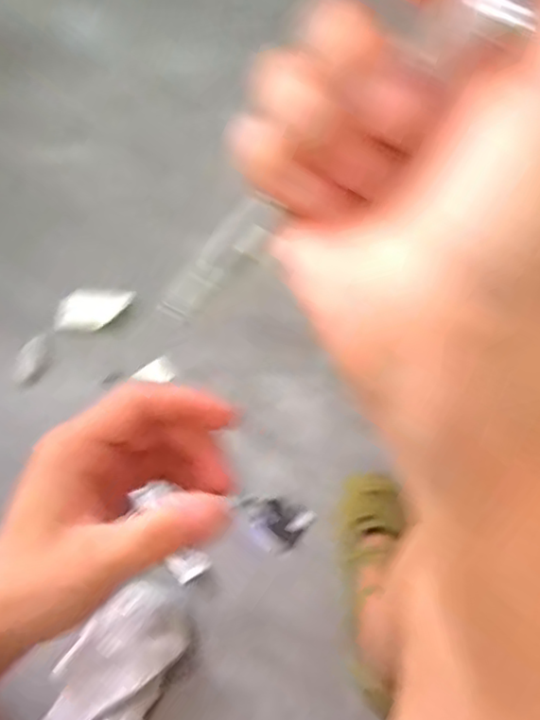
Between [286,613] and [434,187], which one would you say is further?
[286,613]

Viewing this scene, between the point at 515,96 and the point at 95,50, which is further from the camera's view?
the point at 95,50

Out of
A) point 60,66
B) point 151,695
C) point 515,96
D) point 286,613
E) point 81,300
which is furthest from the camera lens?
point 60,66

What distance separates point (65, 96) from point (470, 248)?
1.53 m

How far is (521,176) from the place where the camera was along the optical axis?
0.488 ft

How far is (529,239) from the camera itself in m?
0.15

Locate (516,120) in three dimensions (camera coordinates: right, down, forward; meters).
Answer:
(0.054, -0.053, 0.149)

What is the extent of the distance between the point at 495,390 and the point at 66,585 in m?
0.18

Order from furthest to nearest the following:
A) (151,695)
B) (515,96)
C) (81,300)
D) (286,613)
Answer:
(81,300), (286,613), (151,695), (515,96)

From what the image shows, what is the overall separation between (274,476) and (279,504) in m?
0.03

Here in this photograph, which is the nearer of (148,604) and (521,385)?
(521,385)

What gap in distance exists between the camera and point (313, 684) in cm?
75.8

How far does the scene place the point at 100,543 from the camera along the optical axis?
254 mm

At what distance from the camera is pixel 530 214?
14.9 cm

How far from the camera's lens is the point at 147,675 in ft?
2.30

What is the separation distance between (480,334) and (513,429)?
2.4 centimetres

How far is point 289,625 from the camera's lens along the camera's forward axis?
77.6 cm

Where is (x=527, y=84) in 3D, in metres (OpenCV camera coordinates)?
(0.056, -0.060, 0.148)

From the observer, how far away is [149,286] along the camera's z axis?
0.91 m

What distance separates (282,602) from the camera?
2.562 ft

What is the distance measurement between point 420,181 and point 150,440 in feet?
0.58

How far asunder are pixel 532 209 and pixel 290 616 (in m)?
0.71

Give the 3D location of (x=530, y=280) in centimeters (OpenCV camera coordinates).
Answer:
(5.7, -1.8, 15.0)
